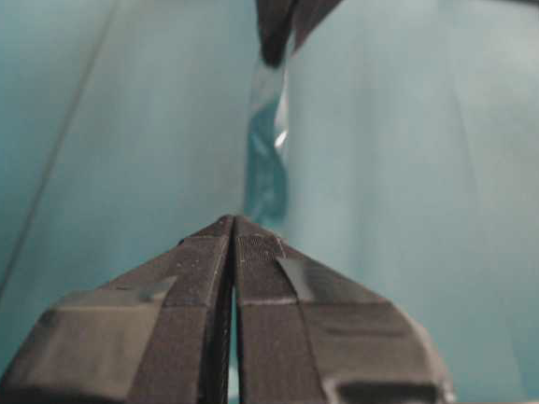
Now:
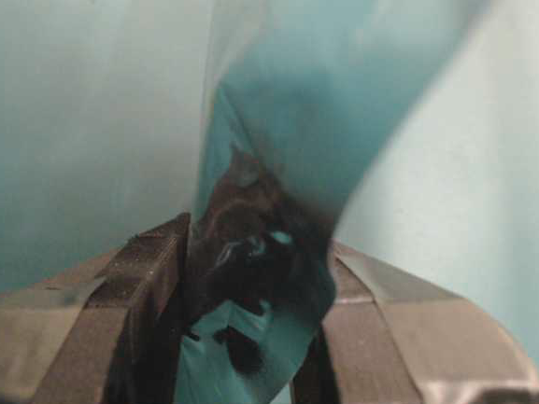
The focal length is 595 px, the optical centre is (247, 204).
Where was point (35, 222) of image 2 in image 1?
[156, 241]
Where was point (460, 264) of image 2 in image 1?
[336, 261]
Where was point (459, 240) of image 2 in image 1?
[335, 251]
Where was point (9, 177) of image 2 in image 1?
[145, 224]
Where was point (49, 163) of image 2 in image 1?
[160, 218]
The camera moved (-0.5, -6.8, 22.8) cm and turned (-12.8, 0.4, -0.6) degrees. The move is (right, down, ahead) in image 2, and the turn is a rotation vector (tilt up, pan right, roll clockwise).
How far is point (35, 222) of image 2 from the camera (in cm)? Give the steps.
Match in image 1: (156, 241)
Lens distortion: small
Corrected for the turn = (156, 241) rotated by (12.8, -0.4, 0.6) degrees = (151, 106)
Shift in x = 151 - 35 = 116 px
Pixels from centre = 151 - 247 = -96 px
Depth = (focal length · move right - pixels from centre · move ahead) / shift = (595 · (-0.5) - (-96) · 22.8) / 116 = (-297.5 - (-2188.8)) / 116 = 1891.3 / 116 = 16.3 cm
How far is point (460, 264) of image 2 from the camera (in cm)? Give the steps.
Match in image 1: (336, 261)
Lens distortion: small
Corrected for the turn = (336, 261) rotated by (12.8, -0.4, 0.6) degrees = (332, 128)
Shift in y = 128 - 264 = -136 px
Pixels from centre = 128 - 204 = -76 px
Depth = (focal length · move down - pixels from centre · move ahead) / shift = (595 · (-6.8) - (-76) · 22.8) / (-136) = (-4046 - (-1732.8)) / (-136) = -2313.2 / (-136) = 17.0 cm
